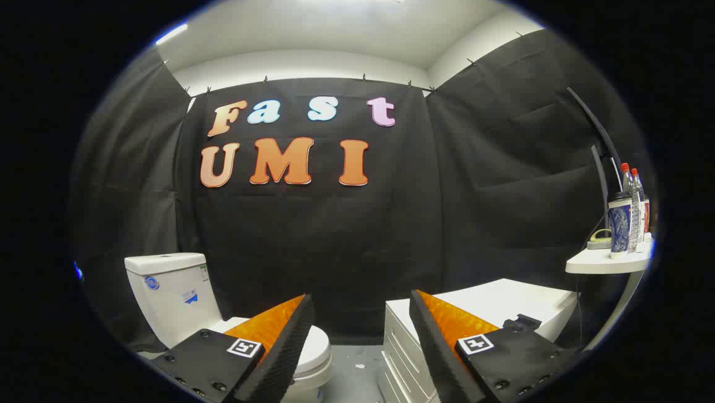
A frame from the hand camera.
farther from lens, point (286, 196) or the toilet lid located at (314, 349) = point (286, 196)
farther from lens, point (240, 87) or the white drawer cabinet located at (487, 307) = point (240, 87)
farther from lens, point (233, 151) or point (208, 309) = point (233, 151)
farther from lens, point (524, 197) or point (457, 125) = point (457, 125)
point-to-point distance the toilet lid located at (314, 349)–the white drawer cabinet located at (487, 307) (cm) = 55.7
